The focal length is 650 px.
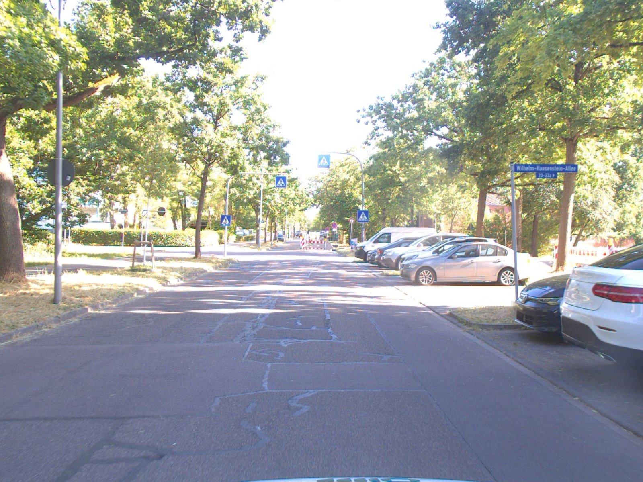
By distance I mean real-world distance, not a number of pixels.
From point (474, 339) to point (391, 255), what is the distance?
19.3 meters

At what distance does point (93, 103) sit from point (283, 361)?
14.1 metres

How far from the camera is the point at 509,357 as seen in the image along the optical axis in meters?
8.75

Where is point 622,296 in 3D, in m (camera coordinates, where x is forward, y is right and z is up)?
(6.66, 3.11, -0.55)

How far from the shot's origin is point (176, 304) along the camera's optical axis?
48.4 ft

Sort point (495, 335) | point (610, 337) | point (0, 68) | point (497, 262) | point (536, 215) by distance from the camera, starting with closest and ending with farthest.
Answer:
point (610, 337) → point (495, 335) → point (0, 68) → point (497, 262) → point (536, 215)

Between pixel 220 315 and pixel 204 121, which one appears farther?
pixel 204 121

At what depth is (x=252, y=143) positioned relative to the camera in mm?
38034

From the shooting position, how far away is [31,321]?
443 inches

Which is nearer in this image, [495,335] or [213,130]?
[495,335]

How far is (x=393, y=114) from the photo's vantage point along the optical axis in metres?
38.0

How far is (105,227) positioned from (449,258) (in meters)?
64.6

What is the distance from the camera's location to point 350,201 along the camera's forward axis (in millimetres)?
75529

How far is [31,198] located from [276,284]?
1388cm

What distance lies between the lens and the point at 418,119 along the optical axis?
110ft

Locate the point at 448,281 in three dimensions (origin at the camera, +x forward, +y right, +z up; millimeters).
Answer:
(22663, 4463, -1351)

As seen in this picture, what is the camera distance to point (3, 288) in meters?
15.9

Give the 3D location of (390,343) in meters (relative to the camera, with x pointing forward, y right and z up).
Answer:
(9.44, 1.00, -1.42)

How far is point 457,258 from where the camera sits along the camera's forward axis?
21.7 metres

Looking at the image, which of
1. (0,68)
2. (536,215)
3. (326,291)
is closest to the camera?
(0,68)

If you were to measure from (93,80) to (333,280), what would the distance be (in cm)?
992

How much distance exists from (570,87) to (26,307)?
2177cm

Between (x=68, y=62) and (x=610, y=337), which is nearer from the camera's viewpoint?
(x=610, y=337)
